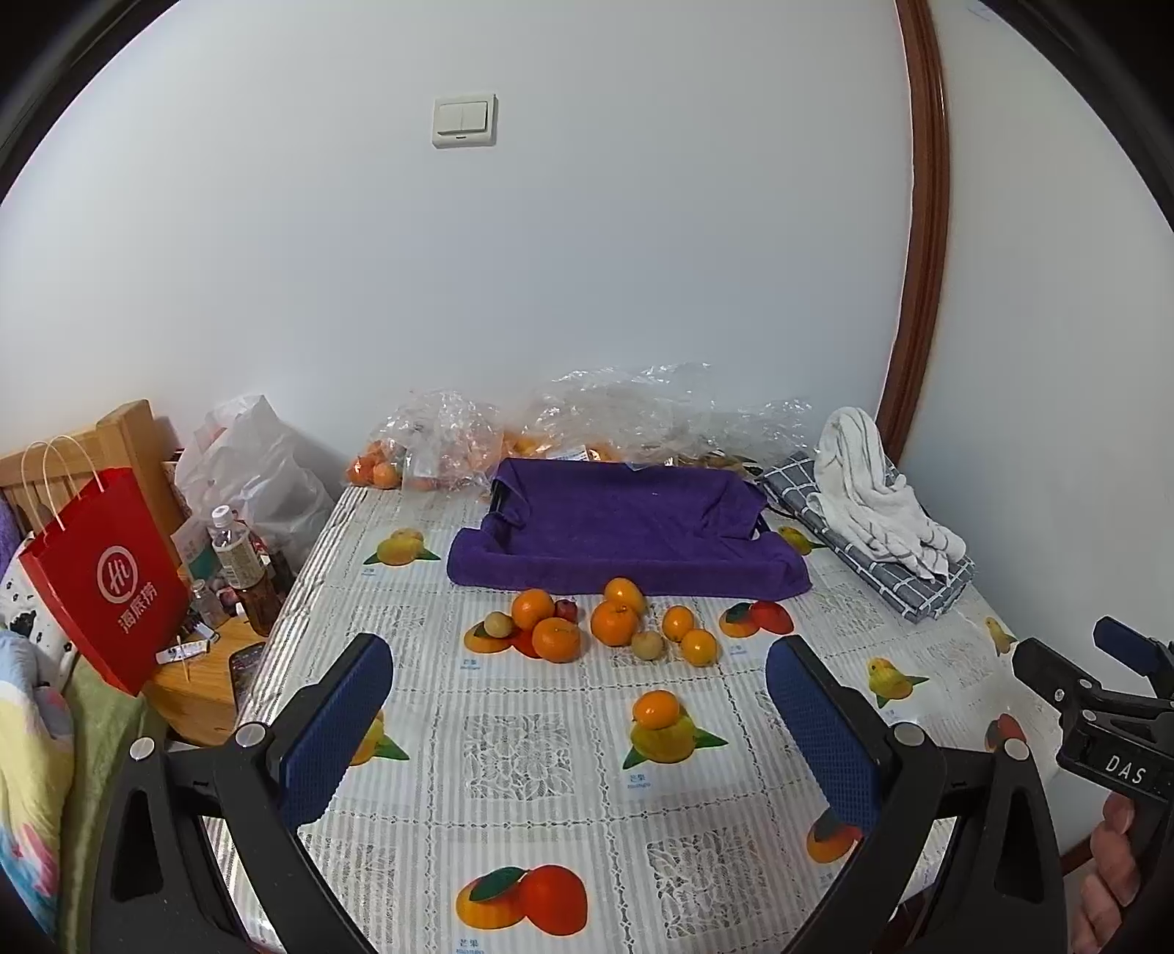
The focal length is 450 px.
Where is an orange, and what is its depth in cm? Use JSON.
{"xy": [613, 624], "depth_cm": 38.3}
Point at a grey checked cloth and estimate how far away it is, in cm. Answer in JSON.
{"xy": [915, 597], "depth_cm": 41.5}
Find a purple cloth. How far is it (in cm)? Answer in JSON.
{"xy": [569, 525], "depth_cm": 54.3}
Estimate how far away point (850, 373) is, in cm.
70.3
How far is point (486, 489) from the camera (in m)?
0.589
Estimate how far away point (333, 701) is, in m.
0.077
